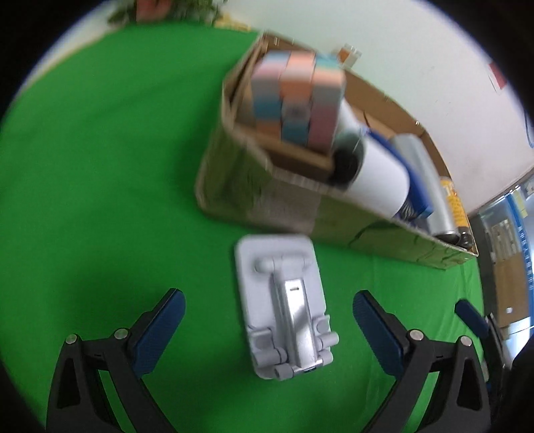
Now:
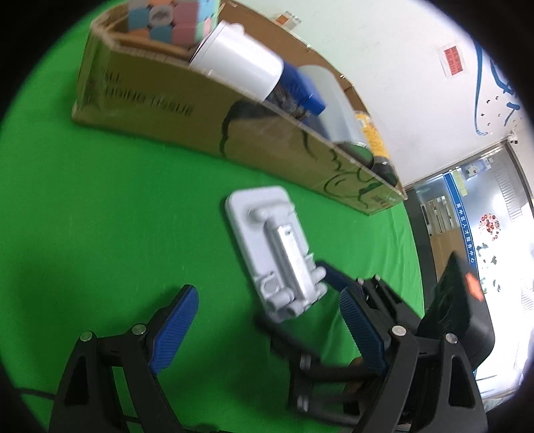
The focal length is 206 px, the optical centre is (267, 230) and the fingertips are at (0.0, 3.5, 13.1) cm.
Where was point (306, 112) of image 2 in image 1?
[419, 215]
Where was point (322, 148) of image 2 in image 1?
[425, 241]
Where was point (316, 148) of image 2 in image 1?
[421, 242]
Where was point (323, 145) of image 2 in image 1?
[427, 240]
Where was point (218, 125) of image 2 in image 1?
[354, 232]
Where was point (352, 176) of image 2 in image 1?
[440, 252]
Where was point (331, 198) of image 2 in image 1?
[420, 264]
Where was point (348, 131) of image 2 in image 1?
[444, 220]
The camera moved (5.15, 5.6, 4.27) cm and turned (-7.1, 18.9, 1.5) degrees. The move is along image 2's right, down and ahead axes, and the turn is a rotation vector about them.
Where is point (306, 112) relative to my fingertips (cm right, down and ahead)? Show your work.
Match in image 1: (419, 215)
Lens distortion: too large to triangulate
Depth by eye ≈ 14.6 cm
Right of the camera ≈ 3.2 cm
Down from the camera ≈ -9.7 cm
Offset = (right, down, depth) - fingertips = (3.2, -9.7, 14.6) - (0.0, 3.5, 13.1) = (3.2, -13.2, 1.5) cm
If I closed now, would that point be between the fingertips? no
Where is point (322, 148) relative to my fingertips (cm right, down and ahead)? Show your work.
Match in image 1: (425, 241)
Lens distortion: too large to triangulate
Depth by eye ≈ 16.5 cm
Right of the camera ≈ 4.7 cm
Down from the camera ≈ -7.2 cm
Offset = (right, down, depth) - fingertips = (4.7, -7.2, 16.5) - (0.0, 3.5, 13.1) = (4.7, -10.7, 3.4) cm
If I closed now, would that point be between the fingertips? no
